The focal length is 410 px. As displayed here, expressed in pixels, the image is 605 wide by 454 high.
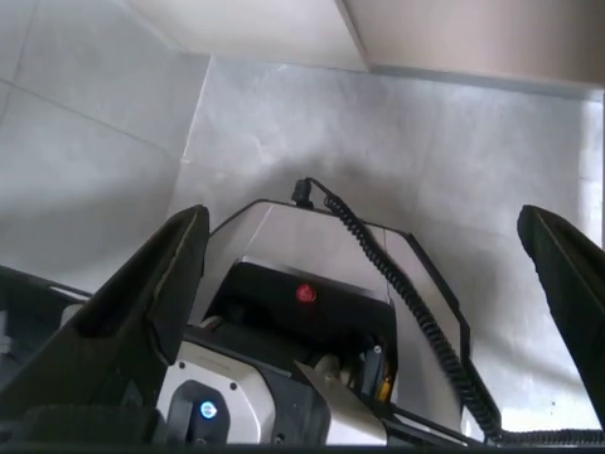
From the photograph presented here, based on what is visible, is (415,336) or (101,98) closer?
(415,336)

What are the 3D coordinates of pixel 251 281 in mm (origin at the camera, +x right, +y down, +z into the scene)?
(-77, 83, 641)

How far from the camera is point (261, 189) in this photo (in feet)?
3.058

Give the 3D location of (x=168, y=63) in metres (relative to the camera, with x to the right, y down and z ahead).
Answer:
(-0.285, -0.349, 0.905)

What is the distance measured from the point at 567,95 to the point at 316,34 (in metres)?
0.457

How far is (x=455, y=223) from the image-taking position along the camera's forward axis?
762mm

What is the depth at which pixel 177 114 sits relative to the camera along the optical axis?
0.967 meters

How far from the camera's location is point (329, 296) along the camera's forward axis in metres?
0.587

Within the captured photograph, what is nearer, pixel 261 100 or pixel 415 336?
pixel 415 336

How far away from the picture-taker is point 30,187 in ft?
2.359

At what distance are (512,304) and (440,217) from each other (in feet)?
0.661

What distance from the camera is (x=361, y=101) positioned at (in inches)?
34.04

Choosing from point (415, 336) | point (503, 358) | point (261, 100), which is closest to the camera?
point (415, 336)

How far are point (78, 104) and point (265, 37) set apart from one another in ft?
1.143

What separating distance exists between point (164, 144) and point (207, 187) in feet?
0.433

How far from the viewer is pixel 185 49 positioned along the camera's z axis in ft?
2.919

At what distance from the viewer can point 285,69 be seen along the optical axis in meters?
0.935

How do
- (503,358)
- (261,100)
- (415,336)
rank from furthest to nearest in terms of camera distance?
(261,100) > (503,358) > (415,336)

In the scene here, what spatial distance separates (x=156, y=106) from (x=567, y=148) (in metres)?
0.821

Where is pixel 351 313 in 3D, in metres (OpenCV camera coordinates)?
(0.068, 0.120, 0.574)

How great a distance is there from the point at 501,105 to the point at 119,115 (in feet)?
2.411

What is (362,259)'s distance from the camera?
1.870 ft

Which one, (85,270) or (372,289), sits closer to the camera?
(372,289)
